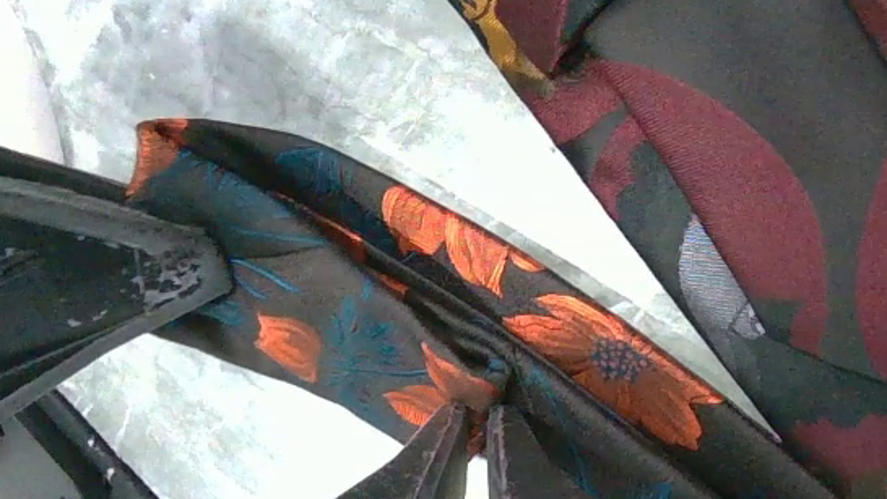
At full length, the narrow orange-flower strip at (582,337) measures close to 3.5 cm.
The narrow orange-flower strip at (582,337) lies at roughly 13.6 cm from the camera.
